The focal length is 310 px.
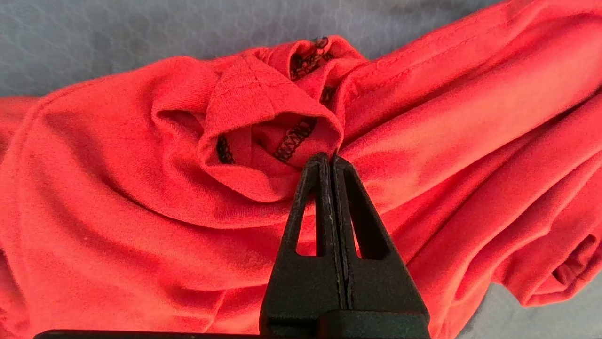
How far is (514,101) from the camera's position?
5.56 inches

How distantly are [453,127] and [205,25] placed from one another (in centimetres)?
11.7

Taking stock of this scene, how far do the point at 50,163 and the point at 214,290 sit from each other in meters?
0.076

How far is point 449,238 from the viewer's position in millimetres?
158

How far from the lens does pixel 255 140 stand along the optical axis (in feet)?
0.416

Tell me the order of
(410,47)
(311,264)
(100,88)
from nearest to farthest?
(311,264)
(100,88)
(410,47)

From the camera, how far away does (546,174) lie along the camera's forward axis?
149 millimetres

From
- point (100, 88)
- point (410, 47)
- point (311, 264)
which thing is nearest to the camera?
point (311, 264)

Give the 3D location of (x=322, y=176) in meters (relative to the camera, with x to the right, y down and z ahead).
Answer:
(0.007, 0.001, 0.107)

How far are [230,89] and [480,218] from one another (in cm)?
13.6

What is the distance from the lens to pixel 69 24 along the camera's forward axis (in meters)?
0.113

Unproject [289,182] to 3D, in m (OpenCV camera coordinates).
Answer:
(-0.005, 0.003, 0.124)

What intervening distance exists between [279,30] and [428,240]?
0.429 feet

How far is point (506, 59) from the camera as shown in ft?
0.482

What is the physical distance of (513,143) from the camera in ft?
0.519

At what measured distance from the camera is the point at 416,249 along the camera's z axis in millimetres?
164

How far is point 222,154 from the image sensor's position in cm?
11.9

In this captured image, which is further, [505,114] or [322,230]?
[505,114]

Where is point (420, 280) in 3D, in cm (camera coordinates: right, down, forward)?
(6.3, 5.6, 16.0)

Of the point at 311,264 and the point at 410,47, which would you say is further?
the point at 410,47

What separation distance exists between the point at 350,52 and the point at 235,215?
0.272 feet

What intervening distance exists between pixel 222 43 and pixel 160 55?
0.086 feet

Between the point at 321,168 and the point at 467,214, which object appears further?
the point at 467,214
